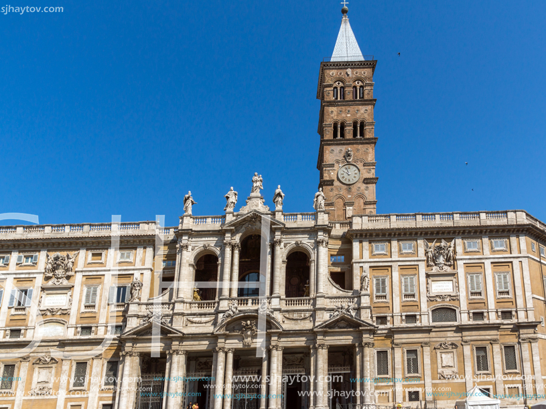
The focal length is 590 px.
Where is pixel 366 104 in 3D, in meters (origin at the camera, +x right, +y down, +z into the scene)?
(10.20, -10.92, 64.51)

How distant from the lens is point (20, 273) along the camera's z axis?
52.2m

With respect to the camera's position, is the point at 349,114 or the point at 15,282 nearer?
the point at 15,282

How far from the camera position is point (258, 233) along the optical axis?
166 feet

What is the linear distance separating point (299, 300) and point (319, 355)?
15.1ft

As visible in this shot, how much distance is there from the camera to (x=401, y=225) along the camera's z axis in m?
50.0

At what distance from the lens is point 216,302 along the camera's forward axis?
47.4 meters

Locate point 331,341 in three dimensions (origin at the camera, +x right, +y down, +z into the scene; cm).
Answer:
(446, 1034, 4491)

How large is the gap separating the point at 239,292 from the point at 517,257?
23268 millimetres

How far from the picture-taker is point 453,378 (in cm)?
4530

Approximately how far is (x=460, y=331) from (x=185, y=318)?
2165 centimetres

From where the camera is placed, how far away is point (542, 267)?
5009 cm

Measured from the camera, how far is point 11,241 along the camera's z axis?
173ft

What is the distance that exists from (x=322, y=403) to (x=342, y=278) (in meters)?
11.9

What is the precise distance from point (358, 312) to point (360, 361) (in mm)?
3649

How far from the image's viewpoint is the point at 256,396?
4453 centimetres

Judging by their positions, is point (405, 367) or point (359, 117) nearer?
point (405, 367)

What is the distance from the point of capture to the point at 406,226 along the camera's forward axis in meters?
49.8

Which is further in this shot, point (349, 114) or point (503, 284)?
point (349, 114)

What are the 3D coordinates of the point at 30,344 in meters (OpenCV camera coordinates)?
(-20.18, 11.65, 49.35)

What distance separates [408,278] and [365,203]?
13530mm
